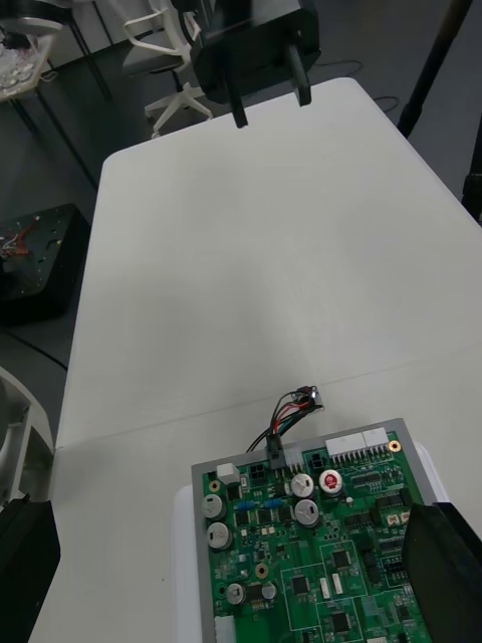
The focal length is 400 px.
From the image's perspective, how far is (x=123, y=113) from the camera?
3277 mm

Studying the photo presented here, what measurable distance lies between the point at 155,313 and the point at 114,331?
7.8 cm

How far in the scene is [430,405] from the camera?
1.580 ft

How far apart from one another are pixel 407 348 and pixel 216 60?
413 millimetres

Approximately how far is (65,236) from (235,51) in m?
1.869

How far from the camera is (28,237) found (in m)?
2.071

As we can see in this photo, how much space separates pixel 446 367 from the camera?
0.506 metres

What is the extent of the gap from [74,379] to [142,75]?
3.914 m

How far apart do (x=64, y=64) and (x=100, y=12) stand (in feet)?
2.328

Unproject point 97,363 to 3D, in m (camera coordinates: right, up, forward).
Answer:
(-0.234, -0.069, 0.671)

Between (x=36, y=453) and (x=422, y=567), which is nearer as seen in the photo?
(x=422, y=567)

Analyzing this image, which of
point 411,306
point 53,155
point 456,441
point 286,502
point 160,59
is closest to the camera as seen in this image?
point 286,502

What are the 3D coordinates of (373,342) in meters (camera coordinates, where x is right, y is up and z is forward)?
(0.194, -0.027, 0.556)

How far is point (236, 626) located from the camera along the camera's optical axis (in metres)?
0.278

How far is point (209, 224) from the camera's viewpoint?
823 millimetres

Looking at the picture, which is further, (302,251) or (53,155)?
(53,155)

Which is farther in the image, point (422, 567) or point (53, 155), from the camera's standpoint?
point (53, 155)

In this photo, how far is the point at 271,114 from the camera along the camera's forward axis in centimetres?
105.0

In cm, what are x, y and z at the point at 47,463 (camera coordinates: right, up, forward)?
(-27.3, -20.5, 56.9)

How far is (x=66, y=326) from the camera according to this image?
185.1 centimetres

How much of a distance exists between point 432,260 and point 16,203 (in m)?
2.945

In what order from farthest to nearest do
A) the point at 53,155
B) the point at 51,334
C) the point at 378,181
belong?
the point at 53,155 > the point at 51,334 > the point at 378,181

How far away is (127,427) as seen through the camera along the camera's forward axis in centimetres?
57.8
